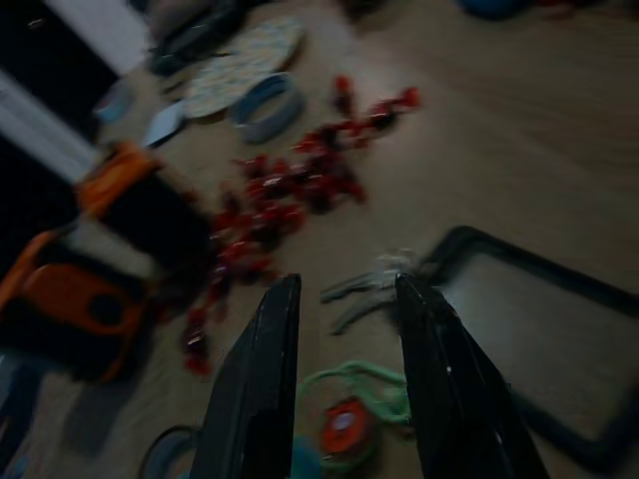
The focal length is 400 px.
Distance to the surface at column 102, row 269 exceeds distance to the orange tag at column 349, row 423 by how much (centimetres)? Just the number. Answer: 10.8
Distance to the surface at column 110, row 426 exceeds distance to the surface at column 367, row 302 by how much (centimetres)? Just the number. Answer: 4.6
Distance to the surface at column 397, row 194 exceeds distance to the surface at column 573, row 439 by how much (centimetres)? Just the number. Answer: 11.4
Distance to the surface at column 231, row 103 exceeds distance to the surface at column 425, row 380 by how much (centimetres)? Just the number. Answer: 38.0
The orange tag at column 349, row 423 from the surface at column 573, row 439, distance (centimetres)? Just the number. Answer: 8.7
